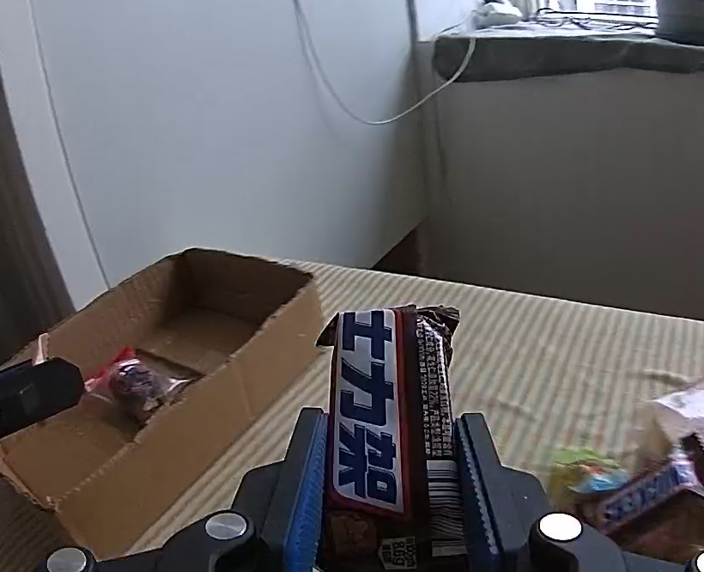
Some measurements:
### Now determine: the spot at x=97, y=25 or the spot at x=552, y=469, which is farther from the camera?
the spot at x=97, y=25

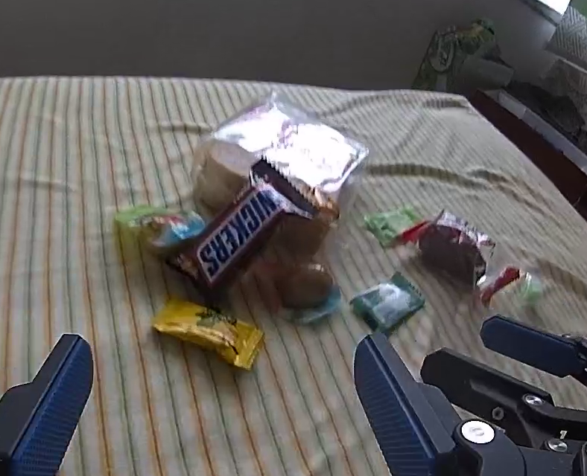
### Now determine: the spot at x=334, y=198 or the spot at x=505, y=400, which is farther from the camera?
the spot at x=334, y=198

